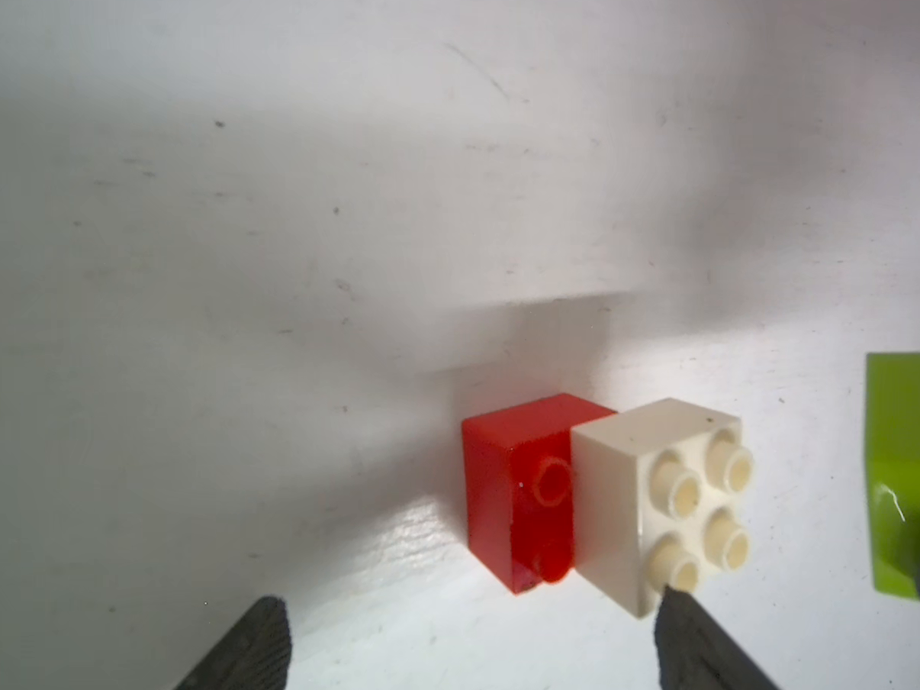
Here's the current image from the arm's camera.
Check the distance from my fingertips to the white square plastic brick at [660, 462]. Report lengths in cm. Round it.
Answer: 4
